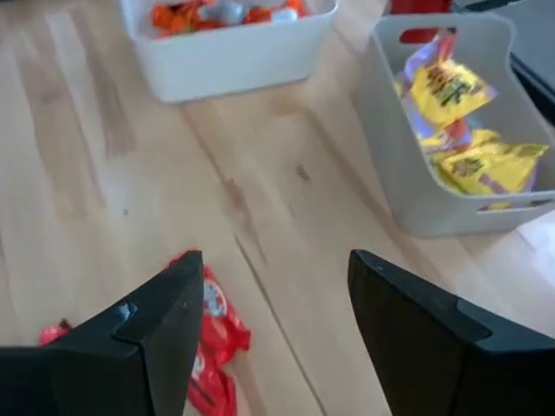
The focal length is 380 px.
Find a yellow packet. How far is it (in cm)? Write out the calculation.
Pixel: (450, 92)
Edge pixels: (416, 106), (472, 74)
Apparent size = √((472 - 416)² + (106 - 74)²) = 64 px
Actual size ≈ 5.8 cm
Depth = focal length · actual size / apparent size = 380 · 5.8 / 64 = 34.4 cm
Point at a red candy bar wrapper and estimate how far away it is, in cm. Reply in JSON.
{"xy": [212, 395], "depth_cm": 24.5}
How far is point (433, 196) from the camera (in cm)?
26.5
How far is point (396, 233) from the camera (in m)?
0.33
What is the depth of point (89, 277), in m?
0.29
